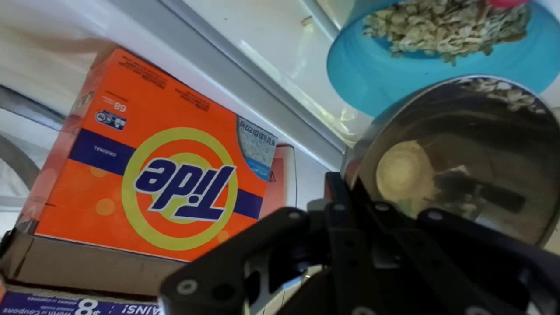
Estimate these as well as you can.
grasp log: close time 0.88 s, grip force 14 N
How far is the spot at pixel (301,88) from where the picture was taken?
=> Close to 31.1 centimeters.
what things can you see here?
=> detergent box, metal container, blue dish, dry flakes, black gripper
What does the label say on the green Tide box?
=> The Tide box is orange, not green, and its label reads "Tide" and "Original".
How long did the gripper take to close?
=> It took 0.88 s to close.
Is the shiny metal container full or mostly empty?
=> mostly empty
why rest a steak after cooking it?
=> so it keeps its juices
